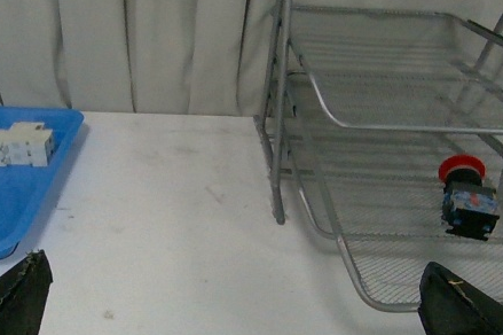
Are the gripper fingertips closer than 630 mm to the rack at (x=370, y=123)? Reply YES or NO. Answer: YES
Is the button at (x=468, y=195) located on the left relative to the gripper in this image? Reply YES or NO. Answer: NO
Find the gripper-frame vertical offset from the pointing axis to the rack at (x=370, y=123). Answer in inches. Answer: down by 4.2
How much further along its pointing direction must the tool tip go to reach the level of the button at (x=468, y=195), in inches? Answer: 9.5
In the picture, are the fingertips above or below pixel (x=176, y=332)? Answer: above
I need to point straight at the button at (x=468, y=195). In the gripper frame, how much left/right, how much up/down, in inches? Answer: right by 9.0; down by 5.8
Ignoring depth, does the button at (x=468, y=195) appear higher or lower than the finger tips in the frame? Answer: higher
